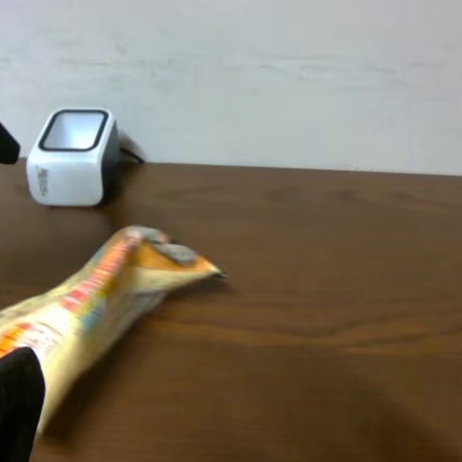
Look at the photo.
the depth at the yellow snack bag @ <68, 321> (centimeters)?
24.6 cm, roughly.

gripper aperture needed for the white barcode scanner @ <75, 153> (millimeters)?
105 mm, roughly.

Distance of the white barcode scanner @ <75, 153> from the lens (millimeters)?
Estimated at 475 mm.

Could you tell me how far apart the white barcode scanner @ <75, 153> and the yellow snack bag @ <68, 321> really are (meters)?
I'd say 0.284 m.

